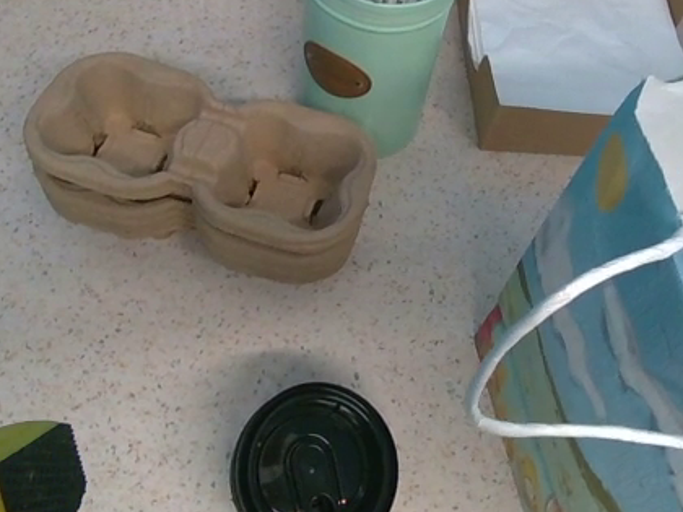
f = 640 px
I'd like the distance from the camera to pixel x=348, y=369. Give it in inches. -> 17 in
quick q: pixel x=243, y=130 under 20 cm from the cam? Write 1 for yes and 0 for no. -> 0
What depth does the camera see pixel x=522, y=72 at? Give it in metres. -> 0.53 m
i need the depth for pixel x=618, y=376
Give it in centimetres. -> 24 cm
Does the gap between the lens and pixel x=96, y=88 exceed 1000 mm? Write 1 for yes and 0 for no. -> 0
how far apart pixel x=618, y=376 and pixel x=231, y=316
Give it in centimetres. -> 28 cm
